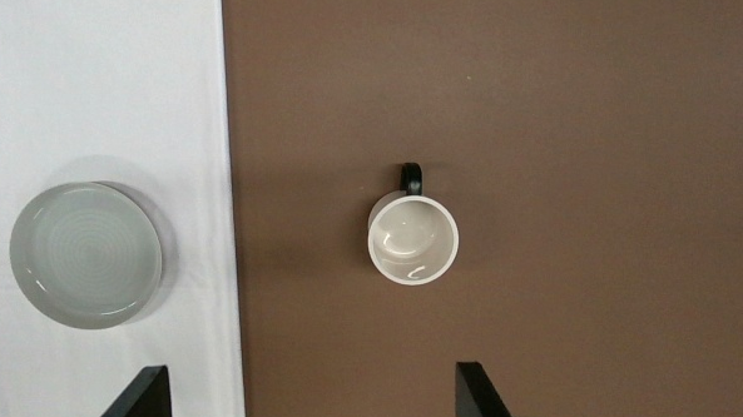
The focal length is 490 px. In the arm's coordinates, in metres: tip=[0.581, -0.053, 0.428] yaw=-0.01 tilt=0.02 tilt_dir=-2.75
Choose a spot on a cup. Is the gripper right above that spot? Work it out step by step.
Cup: pixel (412, 234)
Going straight down, the gripper lands at: (340, 201)
Offset right in the picture ~ 0.086 m
Offset up in the picture ~ -0.040 m
Picture right, in the arm's axes = (cos(yaw), sin(yaw)) = (cos(-0.01), sin(-0.01)) = (1.000, -0.010)
Picture up, in the arm's axes = (-sin(yaw), cos(yaw)) = (0.010, 1.000)
Move = offset right * picture right + offset up * picture up = 0.086 * (1.000, -0.010) + (-0.040) * (0.010, 1.000) = (0.086, -0.041) m
Goal = tip + move = (0.581, -0.053) + (0.086, -0.041) = (0.667, -0.094) m
Distance to move = sqrt(0.086**2 + (-0.041)**2) = 0.095 m
Lined up (within 0.02 m)? 0.095 >= 0.02, so no
